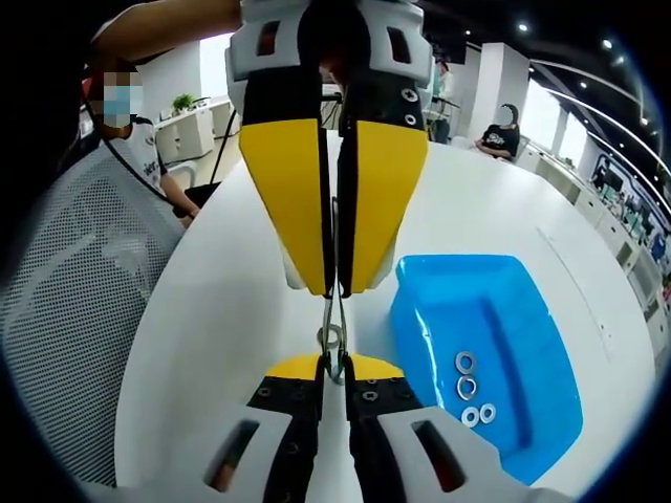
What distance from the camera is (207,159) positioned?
95.81 inches

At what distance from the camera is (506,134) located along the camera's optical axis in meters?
1.415

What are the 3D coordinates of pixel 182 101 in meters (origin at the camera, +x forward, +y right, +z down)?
(2.062, -2.290, -2.298)

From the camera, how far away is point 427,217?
0.271 metres

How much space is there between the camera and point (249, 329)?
0.493 feet

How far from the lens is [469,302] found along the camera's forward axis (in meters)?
0.170

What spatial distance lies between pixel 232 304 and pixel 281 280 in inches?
1.88

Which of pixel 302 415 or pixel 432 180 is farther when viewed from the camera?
pixel 432 180

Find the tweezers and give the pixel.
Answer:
(342, 324)

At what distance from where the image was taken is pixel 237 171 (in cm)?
35.8

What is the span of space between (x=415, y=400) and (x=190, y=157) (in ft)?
11.971

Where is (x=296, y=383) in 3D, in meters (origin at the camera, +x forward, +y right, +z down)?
(0.076, -0.016, 0.050)

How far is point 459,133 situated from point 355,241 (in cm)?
457.9

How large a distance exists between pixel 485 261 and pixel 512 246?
0.546 ft

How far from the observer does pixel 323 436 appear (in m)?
0.101

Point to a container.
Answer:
(525, 325)

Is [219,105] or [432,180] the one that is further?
[219,105]

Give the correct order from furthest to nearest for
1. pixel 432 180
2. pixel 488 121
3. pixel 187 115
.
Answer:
pixel 488 121 → pixel 187 115 → pixel 432 180

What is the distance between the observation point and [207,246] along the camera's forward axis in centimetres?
21.2
